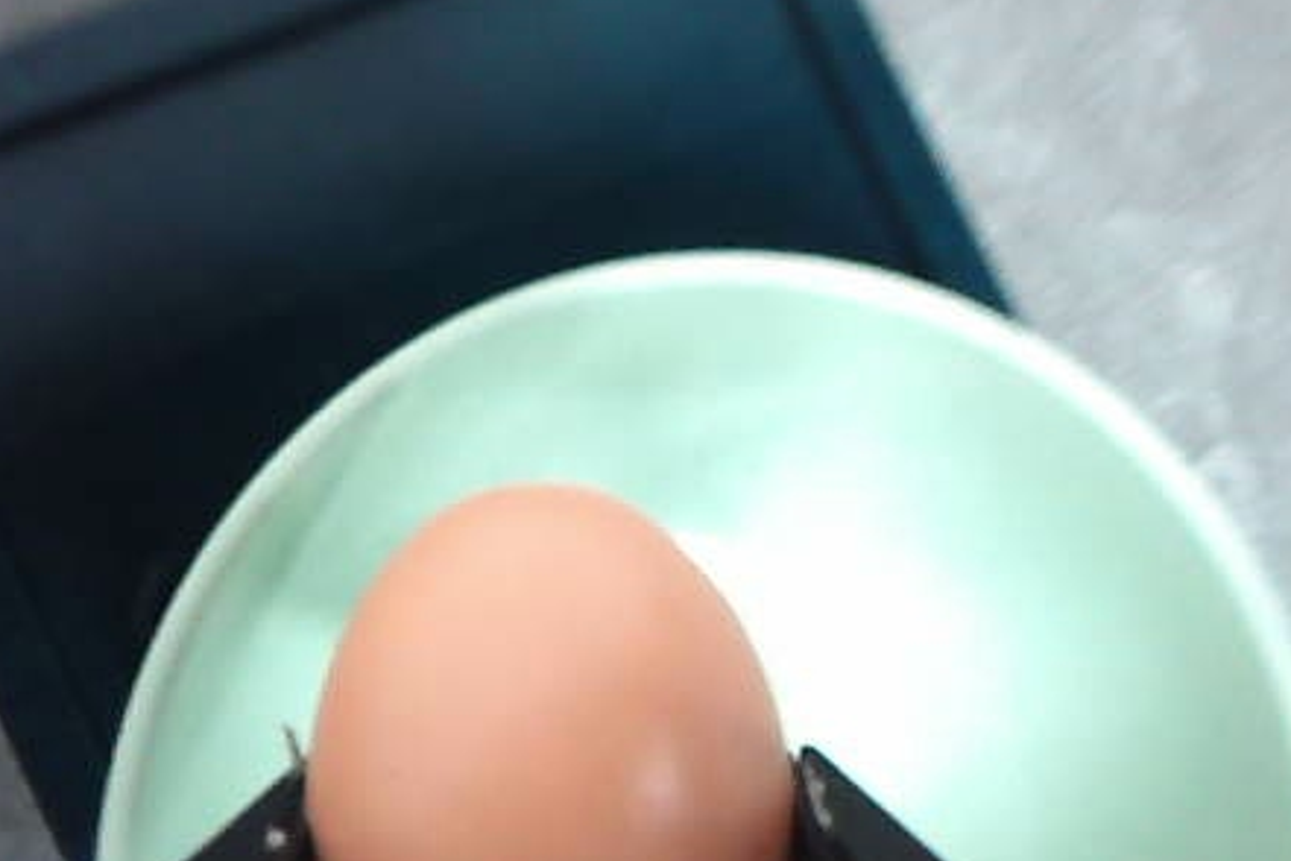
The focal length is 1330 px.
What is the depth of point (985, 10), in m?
0.225
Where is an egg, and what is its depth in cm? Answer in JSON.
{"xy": [551, 765], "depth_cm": 9.7}
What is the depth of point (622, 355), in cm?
16.2
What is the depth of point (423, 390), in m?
0.148
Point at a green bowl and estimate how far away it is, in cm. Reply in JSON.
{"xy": [1002, 604], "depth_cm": 17.9}
